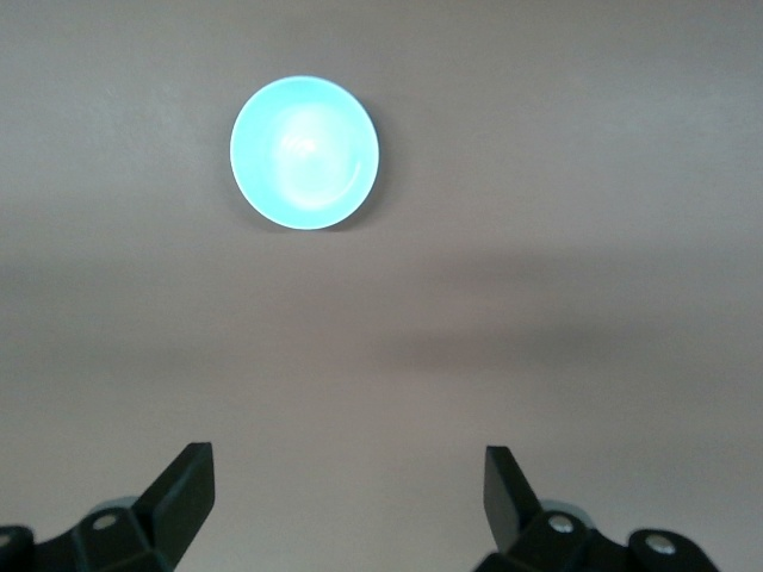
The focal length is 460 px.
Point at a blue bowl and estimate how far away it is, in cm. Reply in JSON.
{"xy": [303, 137], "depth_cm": 40.6}
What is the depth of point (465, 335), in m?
0.46
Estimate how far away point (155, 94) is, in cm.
40.4
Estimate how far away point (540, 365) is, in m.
0.46
